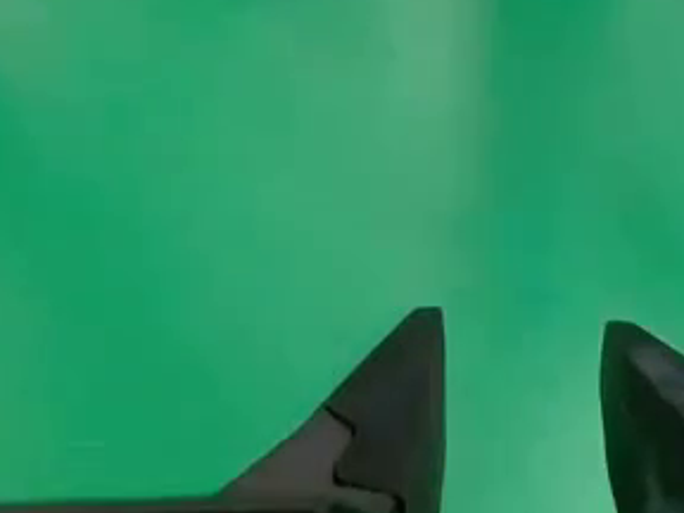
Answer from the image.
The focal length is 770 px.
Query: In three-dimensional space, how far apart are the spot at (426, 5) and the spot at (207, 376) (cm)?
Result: 17.4 cm
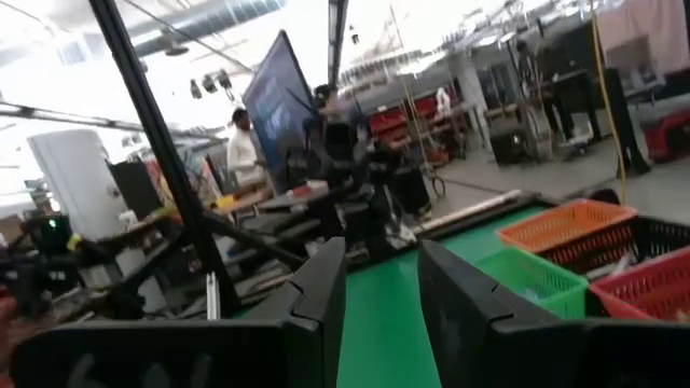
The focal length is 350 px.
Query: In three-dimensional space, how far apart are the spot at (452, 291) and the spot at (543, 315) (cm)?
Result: 2.0 cm
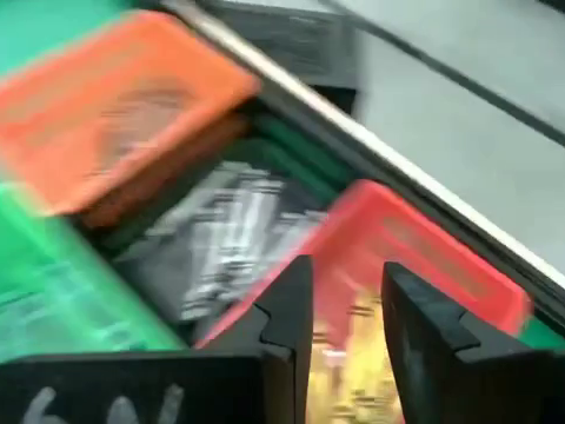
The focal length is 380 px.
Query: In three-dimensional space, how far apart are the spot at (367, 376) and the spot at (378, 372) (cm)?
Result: 0.7 cm
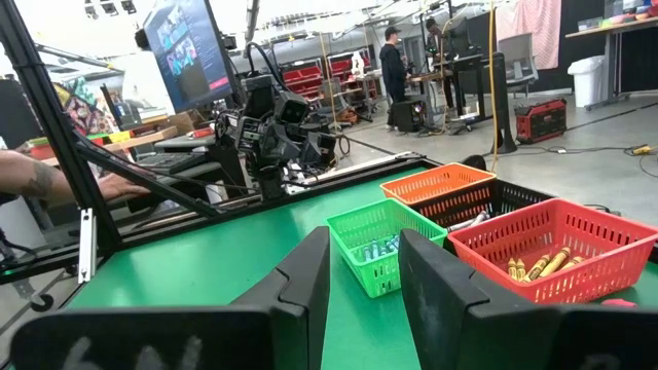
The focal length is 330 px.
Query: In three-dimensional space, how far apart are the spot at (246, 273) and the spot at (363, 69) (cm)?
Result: 451.8 cm
